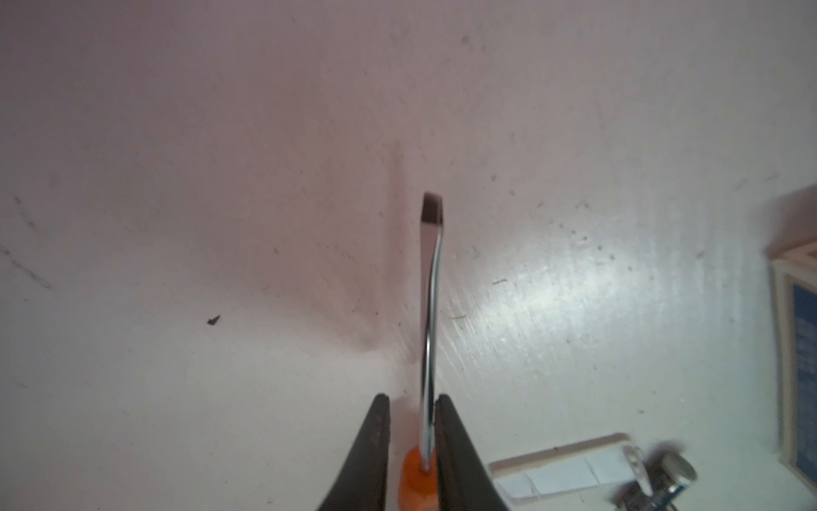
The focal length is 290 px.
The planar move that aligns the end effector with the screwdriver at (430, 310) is 8 mm to the right and 27 mm up.
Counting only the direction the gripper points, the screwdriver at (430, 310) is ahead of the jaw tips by 18 mm.
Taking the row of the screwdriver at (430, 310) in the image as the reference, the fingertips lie below it.
